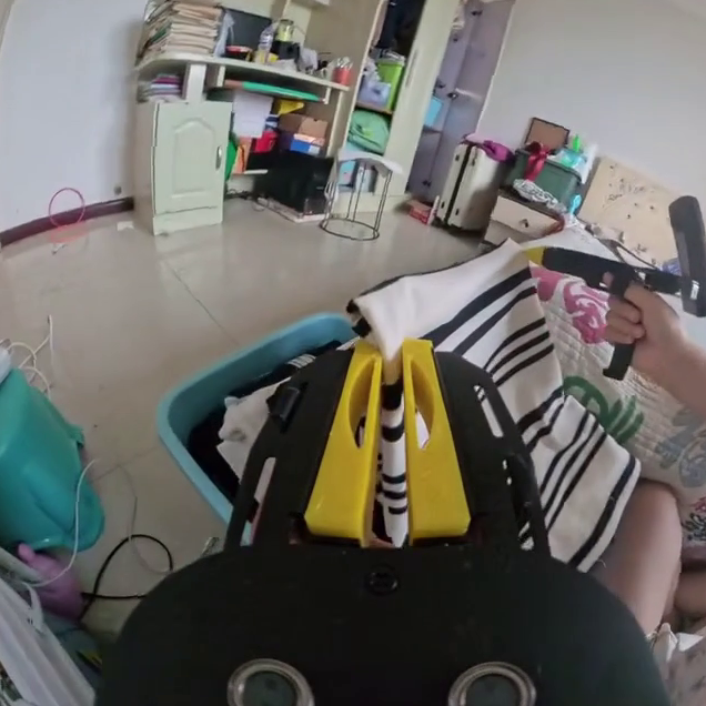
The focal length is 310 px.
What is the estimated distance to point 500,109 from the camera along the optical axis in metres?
1.896

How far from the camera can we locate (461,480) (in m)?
0.069

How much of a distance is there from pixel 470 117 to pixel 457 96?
249 millimetres

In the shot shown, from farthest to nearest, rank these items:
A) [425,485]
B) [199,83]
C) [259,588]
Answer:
[199,83] > [425,485] > [259,588]

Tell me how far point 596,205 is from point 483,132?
1118 mm

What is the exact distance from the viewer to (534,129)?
177.5 centimetres

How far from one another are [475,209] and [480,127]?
30.85 inches

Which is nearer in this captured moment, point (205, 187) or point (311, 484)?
point (311, 484)

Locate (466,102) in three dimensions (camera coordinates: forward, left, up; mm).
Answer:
(1997, -911, 2130)

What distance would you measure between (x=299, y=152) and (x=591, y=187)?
2135mm

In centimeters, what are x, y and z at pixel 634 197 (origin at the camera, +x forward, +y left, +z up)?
(150.9, -206.8, 115.2)

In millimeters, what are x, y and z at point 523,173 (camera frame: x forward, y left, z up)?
(1800, -1210, 1301)

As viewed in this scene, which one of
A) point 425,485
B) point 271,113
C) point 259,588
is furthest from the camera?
point 271,113

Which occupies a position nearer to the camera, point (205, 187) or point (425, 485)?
point (425, 485)

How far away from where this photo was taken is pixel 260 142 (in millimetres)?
1660

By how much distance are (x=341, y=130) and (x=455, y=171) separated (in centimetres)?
95.7

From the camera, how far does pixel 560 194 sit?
66.02 inches

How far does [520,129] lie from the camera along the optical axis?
1.865m

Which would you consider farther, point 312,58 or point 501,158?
point 501,158

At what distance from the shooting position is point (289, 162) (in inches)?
65.25

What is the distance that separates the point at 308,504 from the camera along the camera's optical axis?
68 mm

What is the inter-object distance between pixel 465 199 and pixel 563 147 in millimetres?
908

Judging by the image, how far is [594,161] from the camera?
1.628 m
